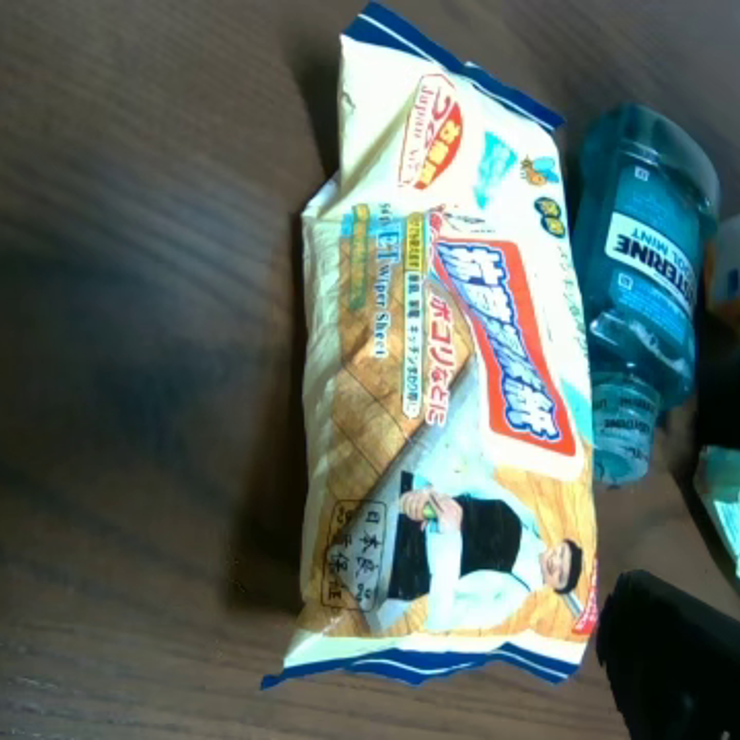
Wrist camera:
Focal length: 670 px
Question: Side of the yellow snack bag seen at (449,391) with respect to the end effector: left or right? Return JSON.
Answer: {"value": "right"}

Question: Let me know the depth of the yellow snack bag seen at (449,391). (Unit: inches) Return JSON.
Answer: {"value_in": 7.2}

